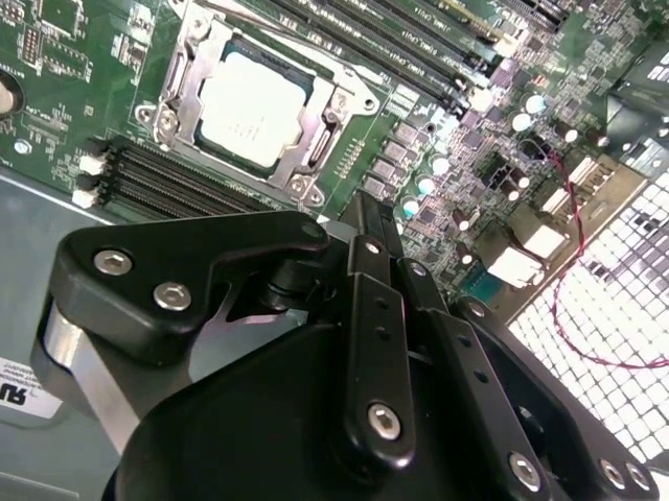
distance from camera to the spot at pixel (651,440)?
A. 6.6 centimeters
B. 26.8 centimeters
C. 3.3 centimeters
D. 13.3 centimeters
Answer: D
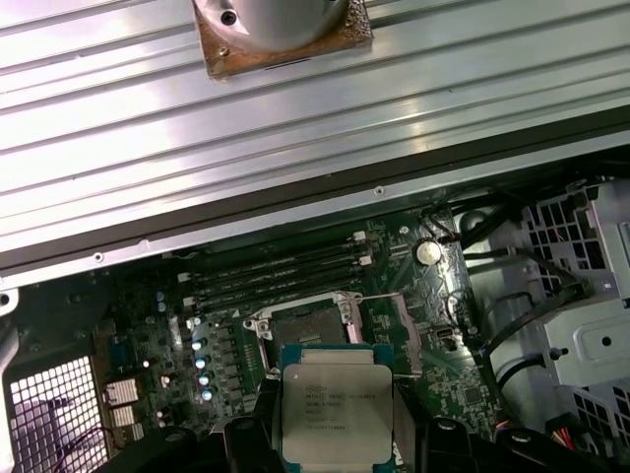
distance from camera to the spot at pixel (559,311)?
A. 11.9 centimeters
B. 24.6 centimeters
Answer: B
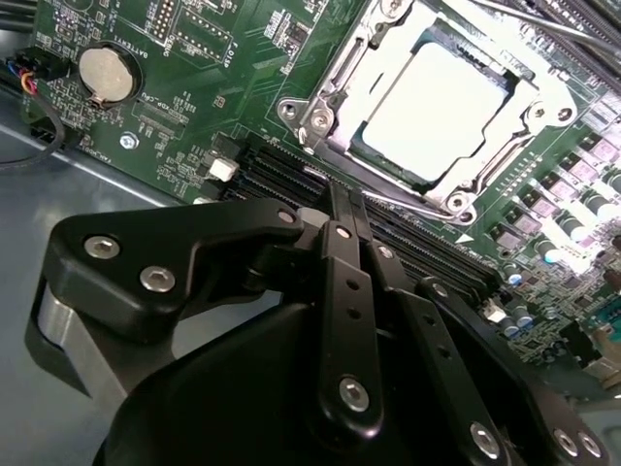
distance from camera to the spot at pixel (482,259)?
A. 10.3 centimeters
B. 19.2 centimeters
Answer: B
